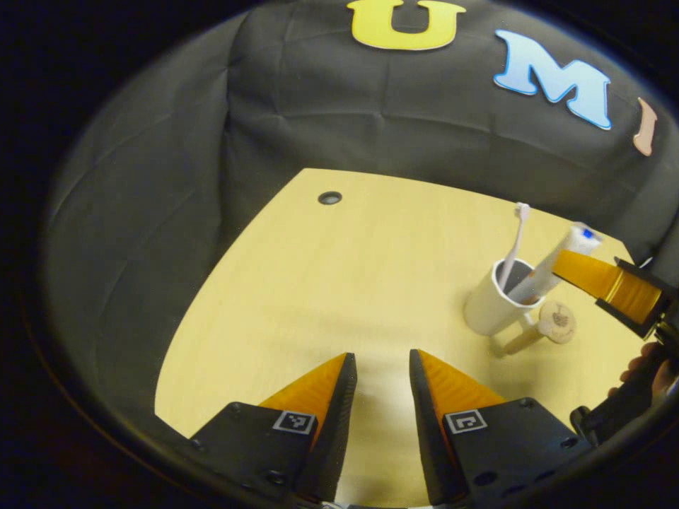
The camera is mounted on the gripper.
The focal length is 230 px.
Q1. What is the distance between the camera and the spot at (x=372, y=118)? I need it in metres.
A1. About 0.520 m

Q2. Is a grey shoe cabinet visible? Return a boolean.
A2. False

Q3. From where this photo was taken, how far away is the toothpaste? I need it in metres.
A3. About 0.163 m

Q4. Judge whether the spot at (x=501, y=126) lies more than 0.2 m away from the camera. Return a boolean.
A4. True

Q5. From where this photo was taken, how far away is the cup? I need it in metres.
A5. About 0.217 m

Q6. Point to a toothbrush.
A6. (x=509, y=263)

